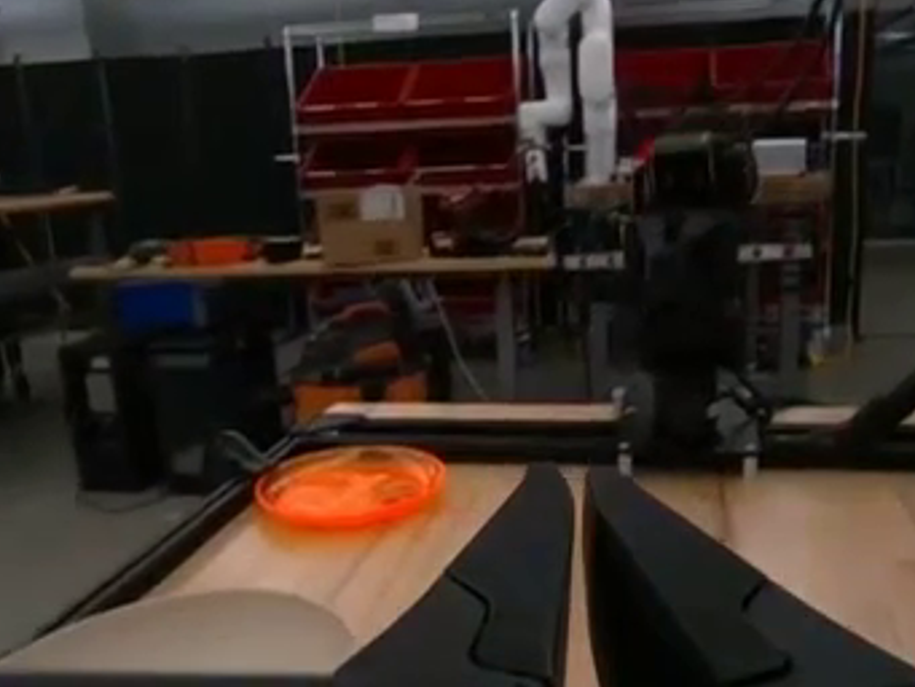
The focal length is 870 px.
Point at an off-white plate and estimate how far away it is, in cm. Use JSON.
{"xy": [221, 631], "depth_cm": 44.9}
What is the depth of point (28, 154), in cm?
450.0
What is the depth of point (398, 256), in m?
2.953
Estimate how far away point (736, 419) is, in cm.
76.5
